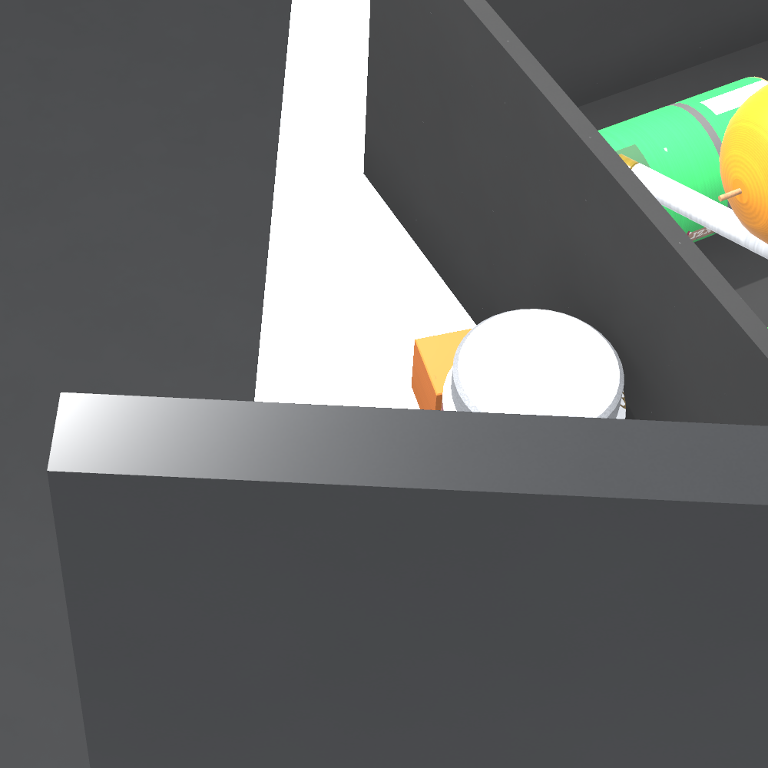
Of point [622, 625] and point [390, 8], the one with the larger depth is point [390, 8].
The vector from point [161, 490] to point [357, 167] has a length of 64.9 cm.
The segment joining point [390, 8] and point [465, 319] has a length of 15.0 cm.
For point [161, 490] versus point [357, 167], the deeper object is point [357, 167].
